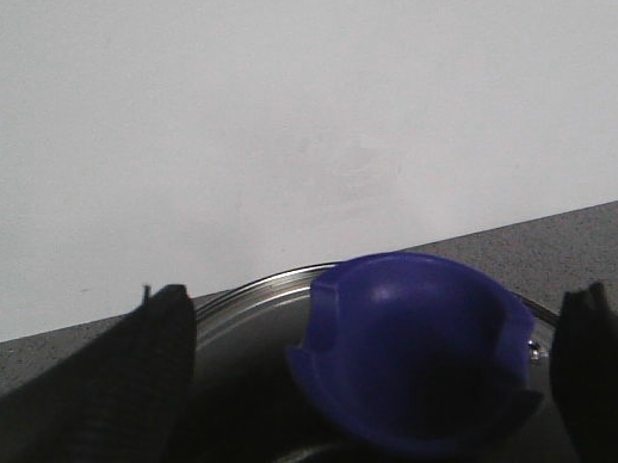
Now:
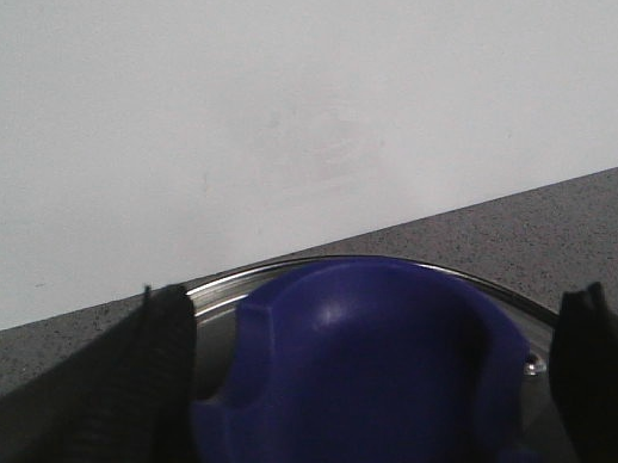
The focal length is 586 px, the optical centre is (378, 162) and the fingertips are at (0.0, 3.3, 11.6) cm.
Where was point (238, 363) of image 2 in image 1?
[314, 323]
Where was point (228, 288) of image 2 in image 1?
[269, 287]
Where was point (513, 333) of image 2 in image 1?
[523, 313]
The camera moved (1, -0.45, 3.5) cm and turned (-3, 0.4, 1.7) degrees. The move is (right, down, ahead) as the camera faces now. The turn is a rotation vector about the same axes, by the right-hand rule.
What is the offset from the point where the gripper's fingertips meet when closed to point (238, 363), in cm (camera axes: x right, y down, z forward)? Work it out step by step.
Same point in image 1: (314, 323)
Lens distortion: small
Corrected for the turn = (314, 323) rotated by (3, -0.4, -1.7) degrees = (315, 292)
Disparity in x = 315 − 238 = 77 px
Pixels from centre = 315 − 378 = -63 px
Depth = (focal length × move right − pixels from centre × move ahead) ÷ disparity = (586 × 1 − (-63) × 3.5) ÷ 77 = (586 − (-220.5)) ÷ 77 = 806.5 ÷ 77 = 10.5 cm
Right of the camera = (x − centre x) × depth ÷ focal length = (238 − 378) × 10.5 ÷ 586 = -2.5 cm
Down from the camera = (y − centre y) × depth ÷ focal length = (363 − 162) × 10.5 ÷ 586 = 3.6 cm
Offset = (right, down, depth) − fingertips = (-2.5, 3.6, 10.5) − (0.0, 3.3, 11.6) = (-2.5, 0.3, -1.1) cm
Between the fingers? maybe
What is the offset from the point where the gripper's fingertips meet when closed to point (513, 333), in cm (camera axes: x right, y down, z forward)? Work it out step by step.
Same point in image 1: (523, 313)
Lens distortion: small
Corrected for the turn = (523, 313) rotated by (3, -0.4, -1.7) degrees = (521, 276)
Disparity in y = 276 − 333 = -57 px
Pixels from centre = 276 − 162 = 114 px
Depth = (focal length × move down − pixels from centre × move ahead) ÷ disparity = (586 × (-0.45) − 114 × 3.5) ÷ (-57) = (-263.7 − 399) ÷ (-57) = -662.7 ÷ (-57) = 11.6 cm
Right of the camera = (x − centre x) × depth ÷ focal length = (513 − 378) × 11.6 ÷ 586 = 2.7 cm
Down from the camera = (y − centre y) × depth ÷ focal length = (333 − 162) × 11.6 ÷ 586 = 3.4 cm
Offset = (right, down, depth) − fingertips = (2.7, 3.4, 11.6) − (0.0, 3.3, 11.6) = (2.7, 0.1, 0.0) cm
Between the fingers? maybe
